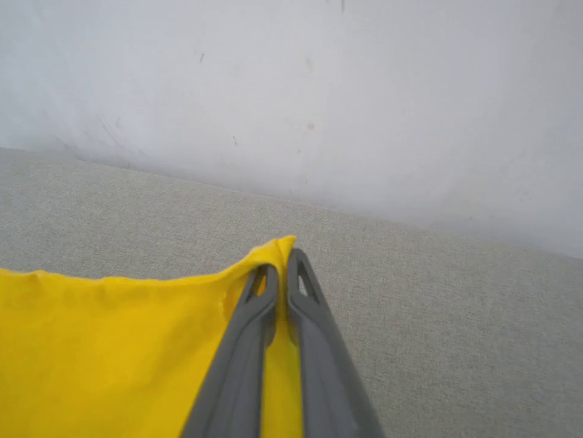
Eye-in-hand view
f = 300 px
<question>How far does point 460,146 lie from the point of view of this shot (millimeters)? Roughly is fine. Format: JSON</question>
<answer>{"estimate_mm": 398}</answer>
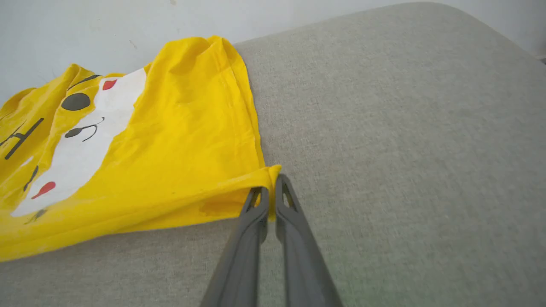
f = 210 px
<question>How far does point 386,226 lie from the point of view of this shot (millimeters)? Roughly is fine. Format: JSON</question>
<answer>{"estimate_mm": 130}</answer>
